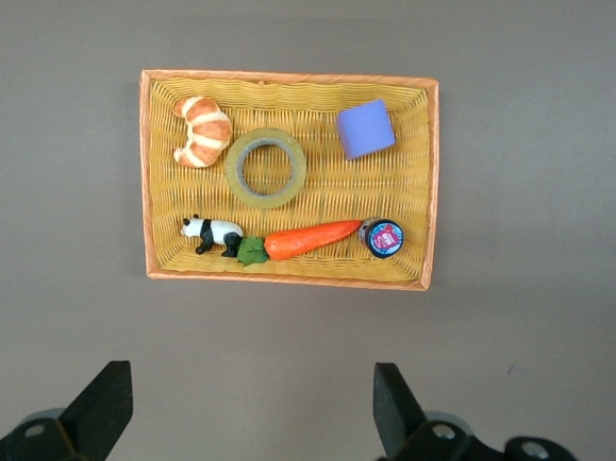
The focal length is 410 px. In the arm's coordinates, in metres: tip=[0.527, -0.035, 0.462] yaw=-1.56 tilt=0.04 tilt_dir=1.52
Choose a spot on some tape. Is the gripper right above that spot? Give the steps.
Tape: pixel (260, 137)
Where the gripper would land: (283, 249)
Offset right in the picture ≈ -0.028 m
Offset up in the picture ≈ 0.157 m
Picture right, in the arm's axes = (cos(yaw), sin(yaw)) = (cos(-1.56), sin(-1.56)) = (0.011, -1.000)
Picture up, in the arm's axes = (-sin(yaw), cos(yaw)) = (1.000, 0.011)
Move = offset right * picture right + offset up * picture up = -0.028 * (0.011, -1.000) + 0.157 * (1.000, 0.011) = (0.157, 0.030) m
New position = tip + move = (0.527, -0.035) + (0.157, 0.030) = (0.684, -0.005) m
Length of the move = sqrt(0.157^2 + 0.030^2) = 0.160 m
Lined up (within 0.02 m)? 0.160 >= 0.02, so no
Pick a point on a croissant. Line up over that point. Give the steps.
Croissant: pixel (210, 129)
Where the gripper would land: (283, 249)
Offset right in the picture ≈ -0.094 m
Offset up in the picture ≈ 0.168 m
Picture right, in the arm's axes = (cos(yaw), sin(yaw)) = (cos(-1.56), sin(-1.56)) = (0.011, -1.000)
Picture up, in the arm's axes = (-sin(yaw), cos(yaw)) = (1.000, 0.011)
Move = offset right * picture right + offset up * picture up = -0.094 * (0.011, -1.000) + 0.168 * (1.000, 0.011) = (0.167, 0.096) m
New position = tip + move = (0.527, -0.035) + (0.167, 0.096) = (0.694, 0.061) m
Length of the move = sqrt(0.167^2 + 0.096^2) = 0.193 m
Lined up to begin with (within 0.02 m)? 0.193 >= 0.02, so no
